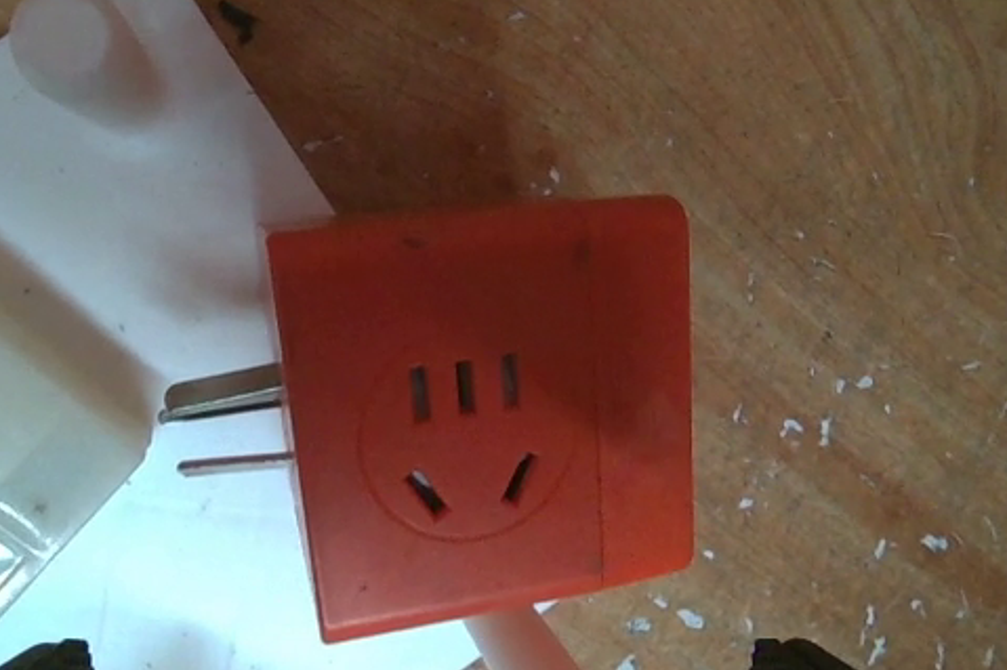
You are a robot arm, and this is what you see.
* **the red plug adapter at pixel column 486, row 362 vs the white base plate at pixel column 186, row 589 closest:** red plug adapter
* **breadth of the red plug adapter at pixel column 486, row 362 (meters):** 0.06
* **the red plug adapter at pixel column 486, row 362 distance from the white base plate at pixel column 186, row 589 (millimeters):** 97
